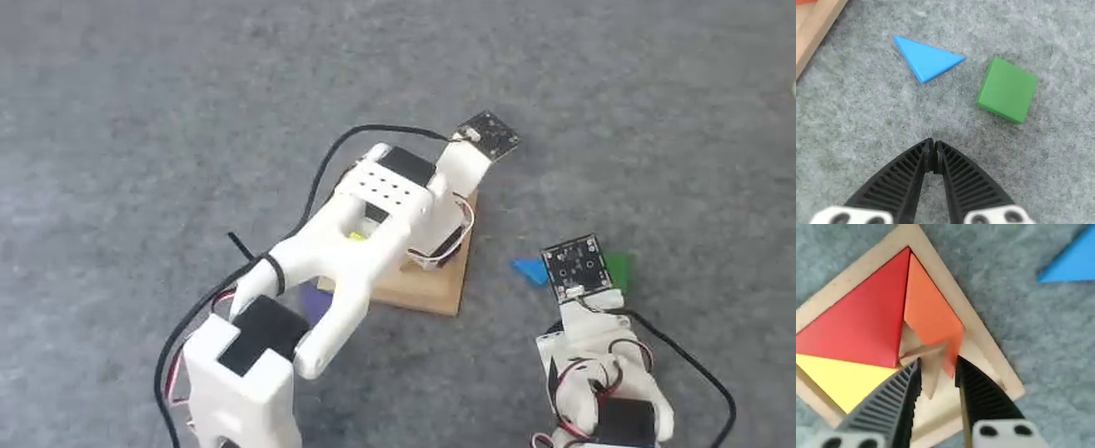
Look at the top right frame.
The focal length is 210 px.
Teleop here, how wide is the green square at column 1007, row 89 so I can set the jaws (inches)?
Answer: 1.4 in
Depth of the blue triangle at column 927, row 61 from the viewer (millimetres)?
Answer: 136 mm
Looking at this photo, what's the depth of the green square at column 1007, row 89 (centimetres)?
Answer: 14.3 cm
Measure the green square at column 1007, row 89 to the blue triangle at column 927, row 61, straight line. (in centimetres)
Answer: 5.7 cm
